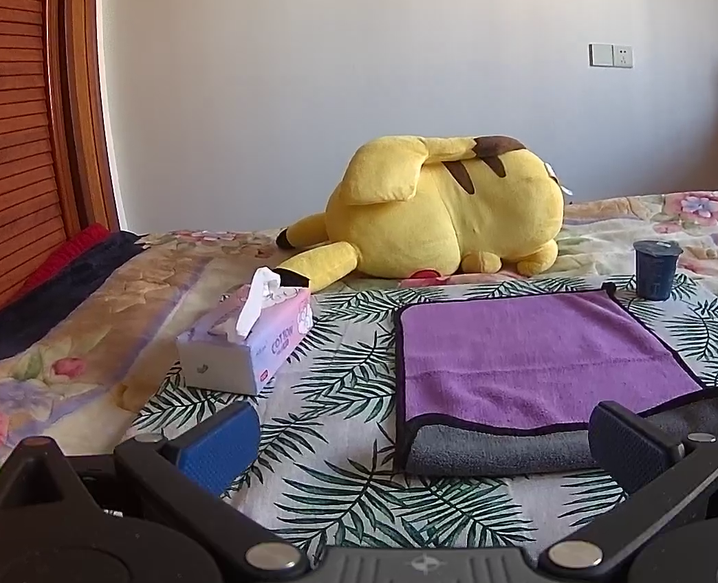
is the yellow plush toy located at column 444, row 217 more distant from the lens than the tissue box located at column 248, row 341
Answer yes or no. yes
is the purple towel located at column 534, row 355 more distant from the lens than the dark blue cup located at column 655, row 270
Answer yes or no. no
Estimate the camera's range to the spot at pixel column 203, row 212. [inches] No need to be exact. 70 inches
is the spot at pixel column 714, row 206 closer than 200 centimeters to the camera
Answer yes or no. yes
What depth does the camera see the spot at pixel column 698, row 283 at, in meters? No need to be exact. 0.58 meters
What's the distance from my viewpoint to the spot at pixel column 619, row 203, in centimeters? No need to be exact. 96 centimeters
